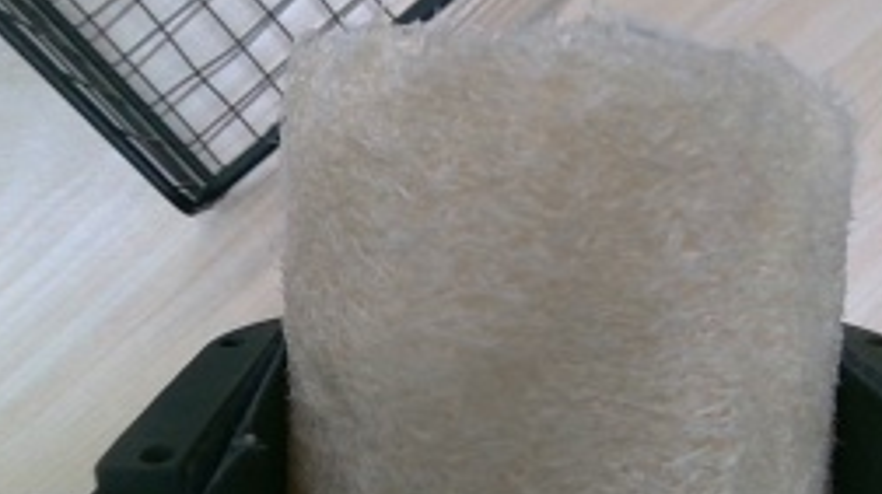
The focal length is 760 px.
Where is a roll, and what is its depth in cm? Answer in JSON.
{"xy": [561, 390], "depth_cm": 7.2}
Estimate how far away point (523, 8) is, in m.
0.230
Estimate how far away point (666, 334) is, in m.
0.071
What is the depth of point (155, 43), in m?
0.204
